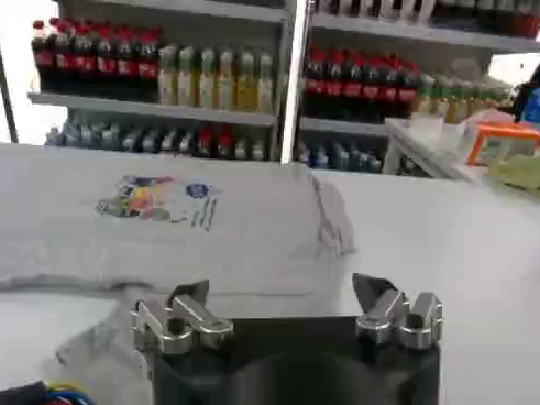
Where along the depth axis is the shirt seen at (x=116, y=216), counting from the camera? 0.452 metres from the camera.
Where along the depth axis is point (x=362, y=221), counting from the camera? 0.513 metres from the camera.
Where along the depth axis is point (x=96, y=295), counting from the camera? 0.329 metres from the camera.
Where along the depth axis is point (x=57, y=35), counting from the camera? 1.283 metres from the camera.
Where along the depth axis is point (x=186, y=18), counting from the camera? 1.551 metres from the camera.
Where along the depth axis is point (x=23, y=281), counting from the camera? 0.323 metres from the camera.
